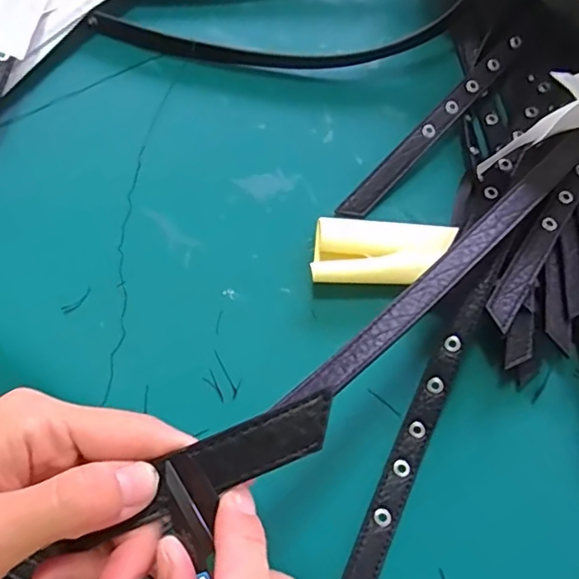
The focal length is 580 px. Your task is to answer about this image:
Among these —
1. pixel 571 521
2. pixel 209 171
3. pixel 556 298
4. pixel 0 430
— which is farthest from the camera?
pixel 209 171

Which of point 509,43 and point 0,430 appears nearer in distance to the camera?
point 0,430

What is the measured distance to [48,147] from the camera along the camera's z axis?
445 millimetres

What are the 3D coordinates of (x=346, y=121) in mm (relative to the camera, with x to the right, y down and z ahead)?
(47, -137, 473)

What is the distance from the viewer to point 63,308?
39.6cm

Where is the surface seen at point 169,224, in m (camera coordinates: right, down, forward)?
(-0.089, -0.048, 0.426)

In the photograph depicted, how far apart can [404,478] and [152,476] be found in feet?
0.694

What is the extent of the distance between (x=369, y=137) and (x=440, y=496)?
27.5cm

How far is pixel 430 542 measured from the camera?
35.3 cm

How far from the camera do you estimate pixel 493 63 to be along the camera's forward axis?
47.7cm

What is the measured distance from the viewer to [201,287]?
408 mm

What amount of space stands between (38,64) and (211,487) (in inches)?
16.08

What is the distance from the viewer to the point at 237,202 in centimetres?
43.7

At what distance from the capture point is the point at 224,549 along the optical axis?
0.176 m

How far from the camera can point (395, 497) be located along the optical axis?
14.00 inches

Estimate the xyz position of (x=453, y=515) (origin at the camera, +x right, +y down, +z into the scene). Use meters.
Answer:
(0.102, 0.141, 0.359)

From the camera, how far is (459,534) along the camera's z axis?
35.5 cm

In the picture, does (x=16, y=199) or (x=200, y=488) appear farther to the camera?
(x=16, y=199)

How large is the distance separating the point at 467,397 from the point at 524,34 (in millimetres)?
318

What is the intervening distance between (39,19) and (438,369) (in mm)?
409

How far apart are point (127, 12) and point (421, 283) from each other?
0.361 meters

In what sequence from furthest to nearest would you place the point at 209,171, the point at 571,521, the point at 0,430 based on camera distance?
the point at 209,171 > the point at 571,521 > the point at 0,430

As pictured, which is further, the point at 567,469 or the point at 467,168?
the point at 467,168
